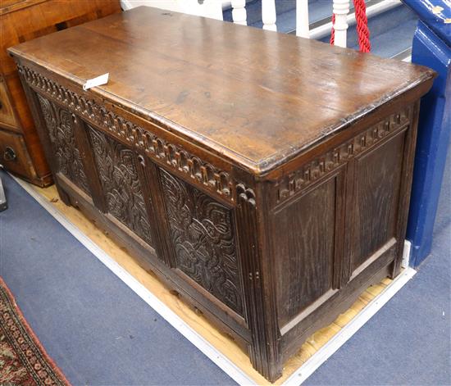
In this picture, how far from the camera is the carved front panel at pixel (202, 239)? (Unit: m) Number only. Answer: 2.021
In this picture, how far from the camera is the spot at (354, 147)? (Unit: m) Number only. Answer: 1.869
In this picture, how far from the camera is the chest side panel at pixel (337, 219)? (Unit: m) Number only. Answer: 1.969
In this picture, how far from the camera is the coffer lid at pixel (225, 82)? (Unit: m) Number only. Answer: 1.999
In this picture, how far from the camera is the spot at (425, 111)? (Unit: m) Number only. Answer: 2.104
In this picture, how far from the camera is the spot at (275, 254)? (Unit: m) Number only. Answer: 1.860
